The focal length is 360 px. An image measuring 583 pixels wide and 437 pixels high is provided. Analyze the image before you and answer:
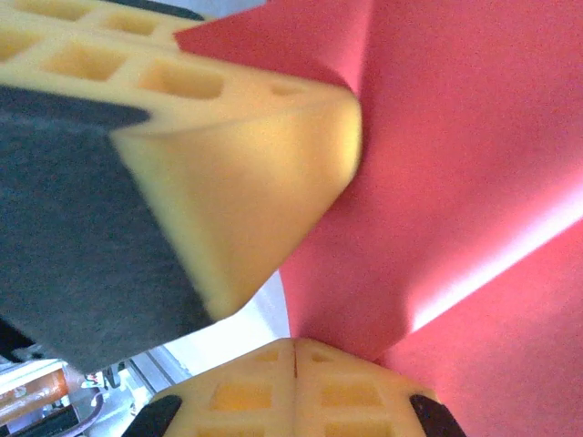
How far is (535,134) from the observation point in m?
0.046

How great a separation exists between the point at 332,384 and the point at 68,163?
59mm

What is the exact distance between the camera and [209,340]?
0.466ft

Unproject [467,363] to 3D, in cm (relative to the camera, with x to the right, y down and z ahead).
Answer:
(3.2, 2.5, 6.4)

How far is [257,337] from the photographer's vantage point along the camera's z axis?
0.375 feet

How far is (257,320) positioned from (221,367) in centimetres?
3.7

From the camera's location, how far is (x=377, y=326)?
0.075m

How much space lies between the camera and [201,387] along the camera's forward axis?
0.067 metres

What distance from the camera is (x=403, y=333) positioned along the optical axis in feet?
0.233

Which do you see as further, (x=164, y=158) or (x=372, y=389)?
(x=372, y=389)

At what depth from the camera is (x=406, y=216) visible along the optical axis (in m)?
0.063

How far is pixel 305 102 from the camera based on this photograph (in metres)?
0.050

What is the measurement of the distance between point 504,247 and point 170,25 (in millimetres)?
66

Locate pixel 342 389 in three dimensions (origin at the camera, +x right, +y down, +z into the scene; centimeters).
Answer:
(1.0, 3.3, 7.0)

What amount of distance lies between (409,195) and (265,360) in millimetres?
46
